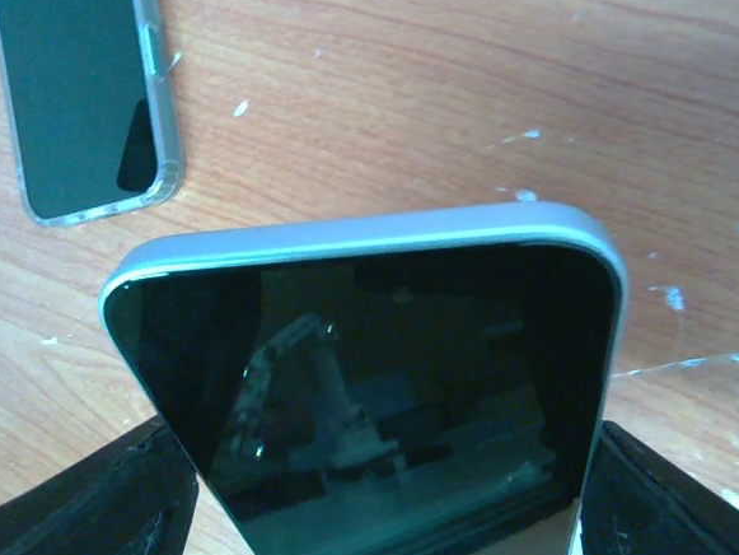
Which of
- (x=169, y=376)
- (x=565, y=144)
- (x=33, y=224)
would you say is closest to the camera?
(x=169, y=376)

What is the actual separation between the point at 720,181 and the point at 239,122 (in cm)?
15.0

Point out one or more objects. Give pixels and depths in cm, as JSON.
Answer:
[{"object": "phone", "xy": [369, 383], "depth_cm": 7.9}]

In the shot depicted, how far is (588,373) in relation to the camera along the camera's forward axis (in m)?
0.076

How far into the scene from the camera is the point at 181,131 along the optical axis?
18.5 centimetres

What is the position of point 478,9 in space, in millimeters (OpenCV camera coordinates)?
(33, -80, 145)

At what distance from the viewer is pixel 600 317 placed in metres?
0.067

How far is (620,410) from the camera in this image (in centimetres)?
14.0

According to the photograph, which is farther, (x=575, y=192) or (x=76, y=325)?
(x=76, y=325)

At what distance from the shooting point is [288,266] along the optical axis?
0.217ft

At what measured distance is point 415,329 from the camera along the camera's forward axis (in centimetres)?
7.2

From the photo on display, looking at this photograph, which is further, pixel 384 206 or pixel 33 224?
pixel 33 224

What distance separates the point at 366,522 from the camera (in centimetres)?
9.7

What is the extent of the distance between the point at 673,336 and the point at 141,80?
0.191 meters

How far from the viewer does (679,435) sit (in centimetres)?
13.5

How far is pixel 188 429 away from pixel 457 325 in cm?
4.8

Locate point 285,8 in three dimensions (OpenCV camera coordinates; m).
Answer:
(-0.029, -0.092, 0.167)

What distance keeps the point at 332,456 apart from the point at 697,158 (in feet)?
0.394
